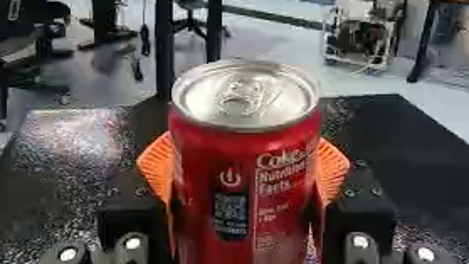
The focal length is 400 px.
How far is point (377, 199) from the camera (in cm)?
14.1
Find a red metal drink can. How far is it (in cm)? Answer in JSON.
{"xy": [246, 118], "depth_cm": 13.2}
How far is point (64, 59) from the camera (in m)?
2.880
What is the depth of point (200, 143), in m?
0.136
